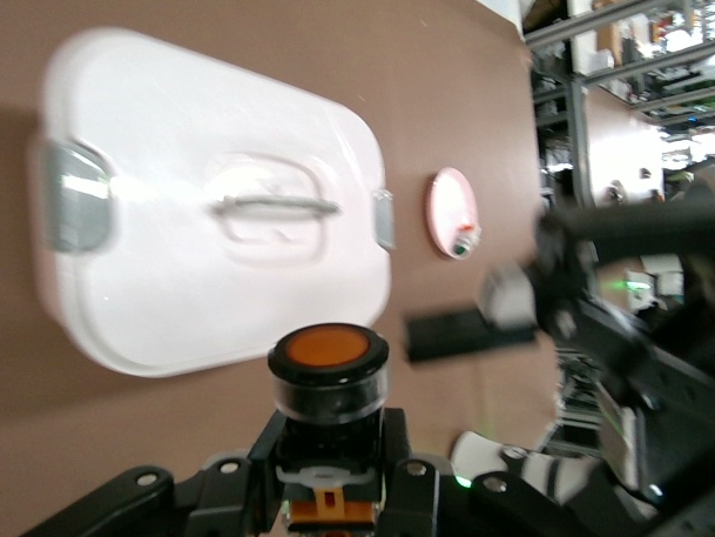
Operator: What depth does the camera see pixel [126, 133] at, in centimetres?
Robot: Approximately 30.1 centimetres.
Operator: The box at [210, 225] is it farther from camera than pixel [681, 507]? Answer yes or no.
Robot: Yes.
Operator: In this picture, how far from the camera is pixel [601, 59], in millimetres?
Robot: Approximately 1777 millimetres.
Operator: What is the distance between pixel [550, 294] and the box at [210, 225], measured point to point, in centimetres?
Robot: Approximately 25.5 centimetres.
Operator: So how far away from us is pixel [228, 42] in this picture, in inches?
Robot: Approximately 21.6 inches.
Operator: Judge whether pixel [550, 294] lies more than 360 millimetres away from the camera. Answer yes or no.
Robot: No.
